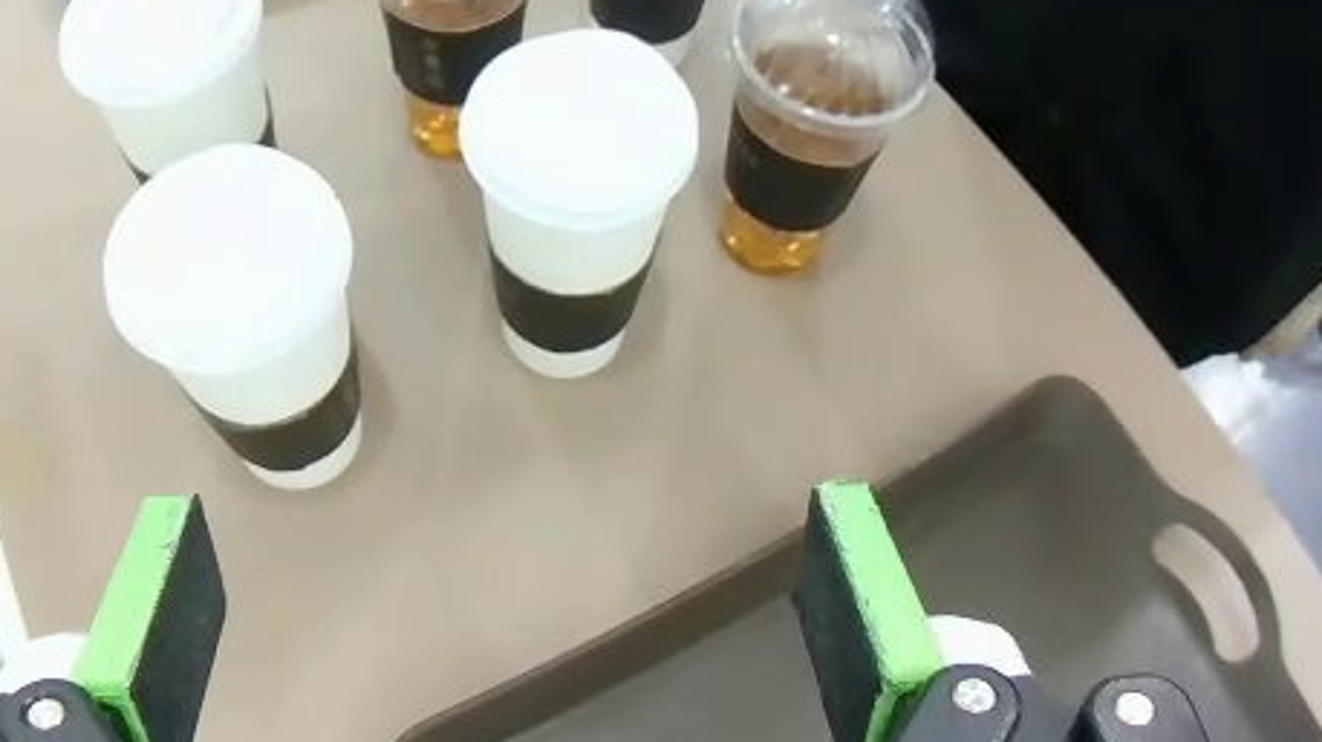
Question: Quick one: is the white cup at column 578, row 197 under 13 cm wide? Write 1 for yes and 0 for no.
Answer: 1

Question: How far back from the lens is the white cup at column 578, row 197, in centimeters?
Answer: Approximately 36.8 cm

